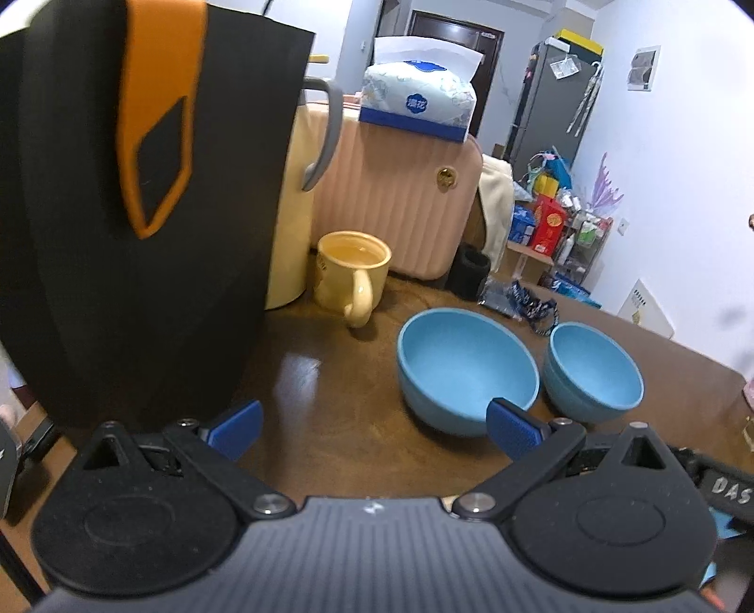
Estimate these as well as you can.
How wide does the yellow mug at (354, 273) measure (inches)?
3.8
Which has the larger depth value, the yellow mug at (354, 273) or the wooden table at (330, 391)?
yellow mug
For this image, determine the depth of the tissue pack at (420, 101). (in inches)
15.1
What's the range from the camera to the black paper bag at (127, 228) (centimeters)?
12.4
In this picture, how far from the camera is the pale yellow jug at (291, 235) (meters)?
0.402
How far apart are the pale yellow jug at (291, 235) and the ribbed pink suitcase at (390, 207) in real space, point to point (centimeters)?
16.8
